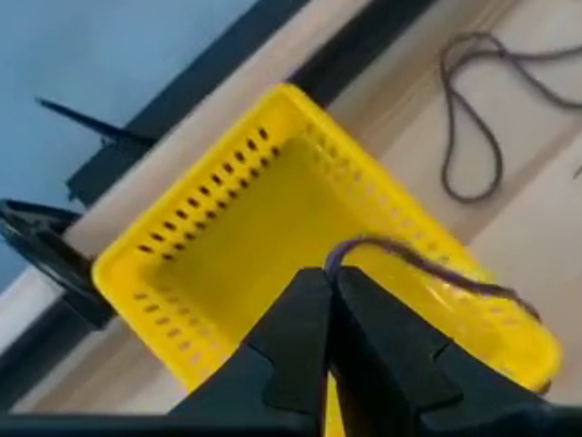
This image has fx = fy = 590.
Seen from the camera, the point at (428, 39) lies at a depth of 29.3 cm.
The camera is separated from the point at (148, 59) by 114.2 cm.
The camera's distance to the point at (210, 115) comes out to 29.7 cm.
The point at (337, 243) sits 28.5 cm from the camera.
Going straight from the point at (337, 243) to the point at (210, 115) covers 9.1 cm.
